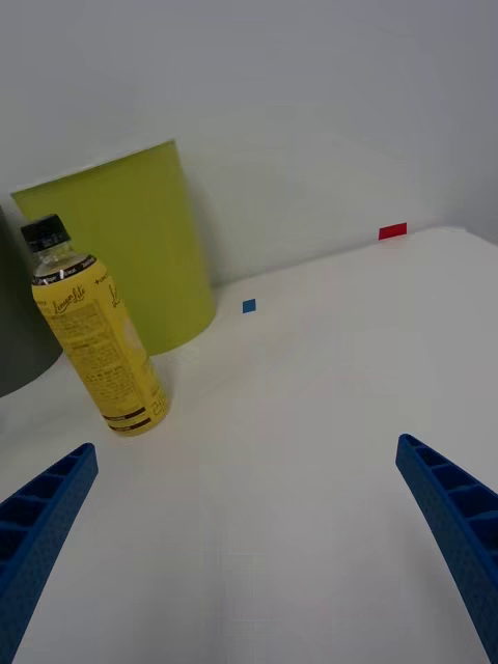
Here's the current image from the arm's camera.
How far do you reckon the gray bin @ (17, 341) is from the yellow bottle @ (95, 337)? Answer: ~25.4 centimeters
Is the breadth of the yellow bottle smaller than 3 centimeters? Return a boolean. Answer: False
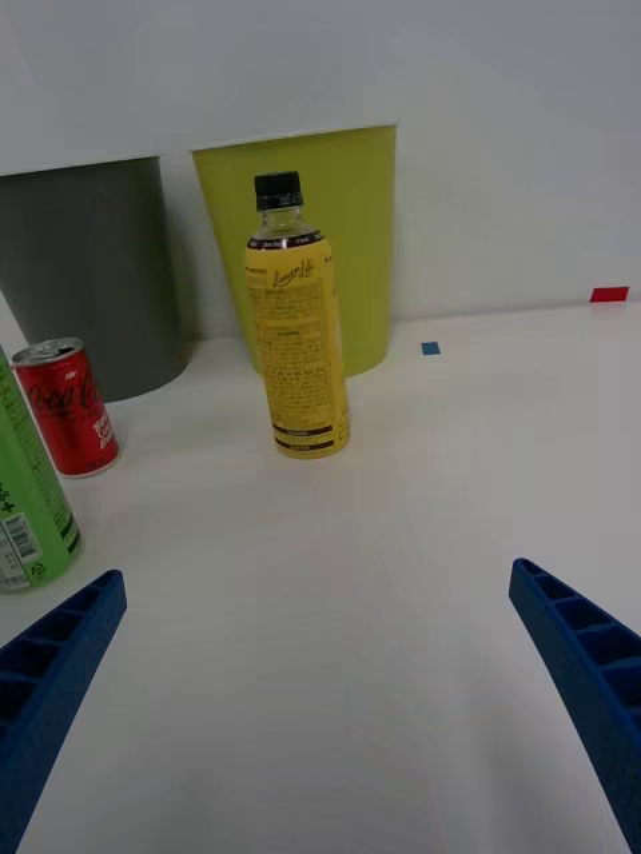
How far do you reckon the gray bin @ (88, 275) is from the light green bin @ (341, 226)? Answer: ~23.9 centimeters
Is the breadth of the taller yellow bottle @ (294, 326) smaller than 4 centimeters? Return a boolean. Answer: False
